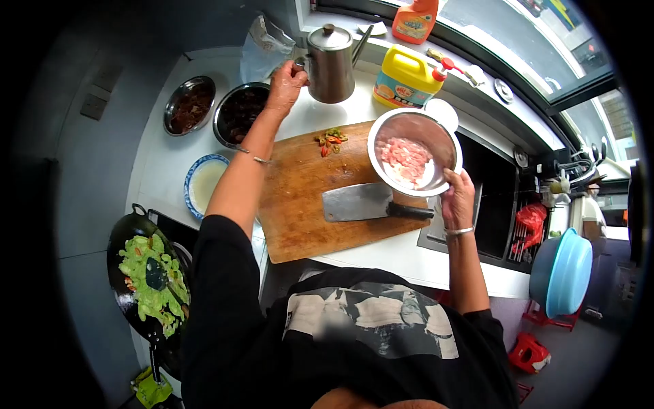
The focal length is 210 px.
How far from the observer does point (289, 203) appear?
52.6 cm

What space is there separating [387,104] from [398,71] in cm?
14.7

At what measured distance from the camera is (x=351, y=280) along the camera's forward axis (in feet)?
1.42

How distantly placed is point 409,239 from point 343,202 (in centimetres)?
21.1

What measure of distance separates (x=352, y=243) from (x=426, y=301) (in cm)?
27.4

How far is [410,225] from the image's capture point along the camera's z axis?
0.53 meters

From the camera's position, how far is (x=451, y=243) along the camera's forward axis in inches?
13.53

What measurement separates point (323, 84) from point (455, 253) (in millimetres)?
439

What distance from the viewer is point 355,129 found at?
520 mm

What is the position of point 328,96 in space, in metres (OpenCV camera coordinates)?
(0.005, -0.275, 0.436)

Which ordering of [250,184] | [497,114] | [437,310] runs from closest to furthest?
[437,310], [250,184], [497,114]

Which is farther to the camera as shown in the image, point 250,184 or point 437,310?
point 250,184

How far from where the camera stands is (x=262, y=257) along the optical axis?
53.9 cm

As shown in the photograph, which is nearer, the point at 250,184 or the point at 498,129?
the point at 250,184

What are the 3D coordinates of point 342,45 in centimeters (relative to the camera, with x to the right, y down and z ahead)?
(2.8, -29.4, 27.6)

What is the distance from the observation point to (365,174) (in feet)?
1.72

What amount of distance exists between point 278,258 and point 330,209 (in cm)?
18.3

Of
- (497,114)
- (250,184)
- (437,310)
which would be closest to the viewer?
(437,310)

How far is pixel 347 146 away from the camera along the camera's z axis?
51.9cm

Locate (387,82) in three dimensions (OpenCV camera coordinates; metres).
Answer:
(0.147, -0.318, 0.419)

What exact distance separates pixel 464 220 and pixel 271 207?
0.44 metres

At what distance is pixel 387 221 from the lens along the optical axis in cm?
52.1
